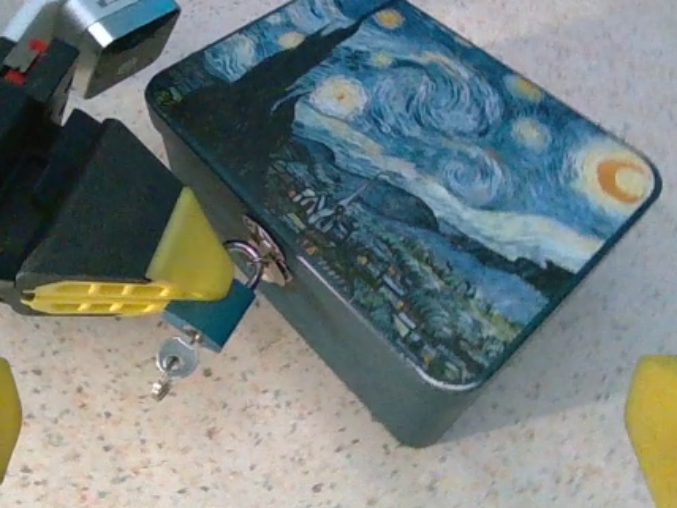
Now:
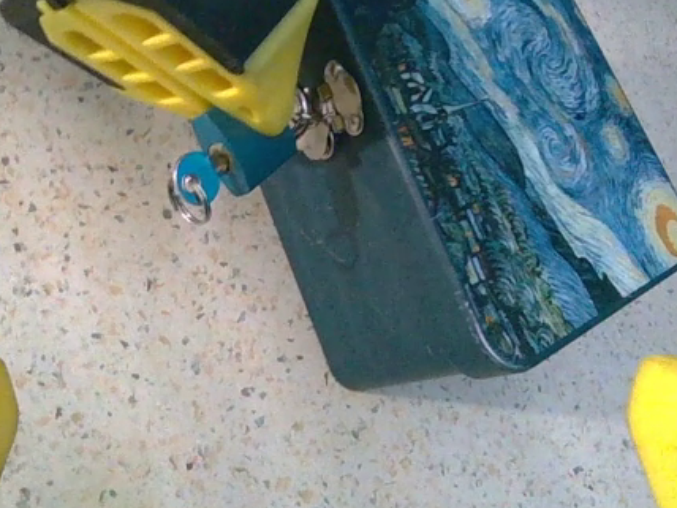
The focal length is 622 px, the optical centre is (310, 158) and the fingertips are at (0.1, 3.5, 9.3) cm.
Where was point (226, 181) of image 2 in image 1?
[206, 346]
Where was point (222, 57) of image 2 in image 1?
[130, 280]
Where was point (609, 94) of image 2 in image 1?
[513, 92]
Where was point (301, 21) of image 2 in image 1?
[181, 215]
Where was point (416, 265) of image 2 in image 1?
[363, 338]
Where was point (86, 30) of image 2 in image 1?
[57, 301]
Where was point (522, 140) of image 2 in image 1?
[426, 187]
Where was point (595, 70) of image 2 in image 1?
[491, 80]
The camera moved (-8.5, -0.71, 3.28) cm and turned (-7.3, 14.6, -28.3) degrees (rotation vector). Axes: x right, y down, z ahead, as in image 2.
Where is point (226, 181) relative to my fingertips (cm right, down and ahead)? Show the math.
In image 1: (206, 346)
Lens distortion: small
With the camera's turn undone = (206, 346) rotated by (7.3, -14.6, 28.3) degrees = (-23, 162)
Shift in x = -23 - 226 = -249 px
Pixels from centre = -23 - 310 = -333 px
Depth = (focal length × move right - pixels from centre × move ahead) / shift = (622 × (-8.5) - (-333) × 3.28) / (-249) = (-5287 - (-1092.24)) / (-249) = -4194.76 / (-249) = 16.8 cm
Right of the camera = (x - centre x) × depth / focal length = (226 - 310) × 16.8 / 622 = -2.3 cm
Down from the camera = (y - centre y) × depth / focal length = (181 - 158) × 16.8 / 622 = 0.6 cm
From the fingertips = (right, down, depth) - fingertips = (-2.3, 0.6, 16.8) - (0.1, 3.5, 9.3) = (-2.4, -2.9, 7.5) cm
Between the fingers? no
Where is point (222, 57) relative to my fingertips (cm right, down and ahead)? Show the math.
In image 1: (130, 280)
Lens distortion: small
With the camera's turn undone = (130, 280) rotated by (7.3, -14.6, 28.3) degrees = (-74, 60)
Shift in x = -74 - 222 = -296 px
Pixels from centre = -74 - 310 = -384 px
Depth = (focal length × move right - pixels from centre × move ahead) / shift = (622 × (-8.5) - (-384) × 3.28) / (-296) = (-5287 - (-1259.52)) / (-296) = -4027.48 / (-296) = 13.6 cm
Right of the camera = (x - centre x) × depth / focal length = (222 - 310) × 13.6 / 622 = -1.9 cm
Down from the camera = (y - centre y) × depth / focal length = (57 - 158) × 13.6 / 622 = -2.2 cm
From the fingertips = (right, down, depth) - fingertips = (-1.9, -2.2, 13.6) - (0.1, 3.5, 9.3) = (-2.0, -5.7, 4.3) cm
Between the fingers? no
